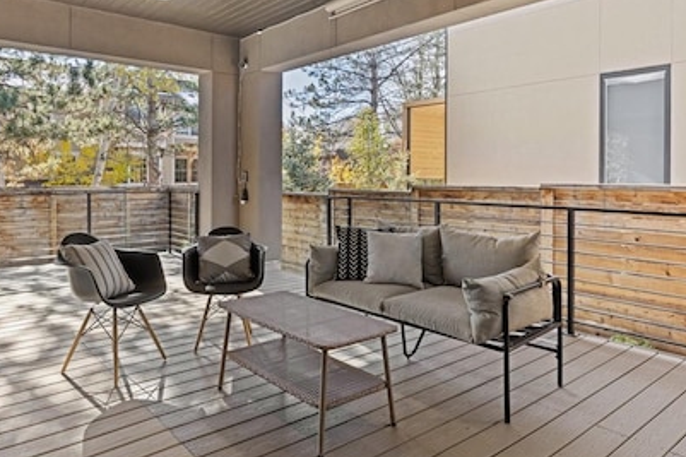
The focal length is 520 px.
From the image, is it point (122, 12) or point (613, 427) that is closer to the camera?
point (613, 427)

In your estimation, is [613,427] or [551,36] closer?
[613,427]

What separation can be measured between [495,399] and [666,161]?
3516 millimetres

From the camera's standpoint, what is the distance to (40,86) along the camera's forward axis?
24.0 feet

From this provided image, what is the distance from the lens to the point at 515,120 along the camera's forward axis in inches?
248

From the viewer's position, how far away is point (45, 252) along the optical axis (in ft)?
22.4

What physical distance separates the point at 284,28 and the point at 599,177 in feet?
12.2

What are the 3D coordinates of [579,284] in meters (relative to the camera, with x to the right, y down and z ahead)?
(2.38, 0.55, 5.73)

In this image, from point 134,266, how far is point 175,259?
3.66 metres

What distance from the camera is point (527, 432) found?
8.71 ft

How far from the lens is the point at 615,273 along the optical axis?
5.40m

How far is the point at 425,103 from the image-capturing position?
25.2 ft

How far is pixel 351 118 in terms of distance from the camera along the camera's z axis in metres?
9.43

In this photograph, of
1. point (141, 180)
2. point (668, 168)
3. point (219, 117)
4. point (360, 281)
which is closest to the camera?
point (360, 281)

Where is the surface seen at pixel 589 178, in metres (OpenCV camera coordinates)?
(2.52, -0.54, 5.74)

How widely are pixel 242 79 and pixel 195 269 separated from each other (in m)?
3.39

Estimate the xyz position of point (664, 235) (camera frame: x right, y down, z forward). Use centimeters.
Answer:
(290, 4, 517)

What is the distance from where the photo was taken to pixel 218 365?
3292 mm

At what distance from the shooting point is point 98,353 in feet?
11.1

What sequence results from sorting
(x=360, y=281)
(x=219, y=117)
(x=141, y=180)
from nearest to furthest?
(x=360, y=281), (x=219, y=117), (x=141, y=180)

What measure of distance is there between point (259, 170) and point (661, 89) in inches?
168

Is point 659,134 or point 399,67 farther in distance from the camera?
point 399,67

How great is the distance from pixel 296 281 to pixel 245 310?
9.94ft
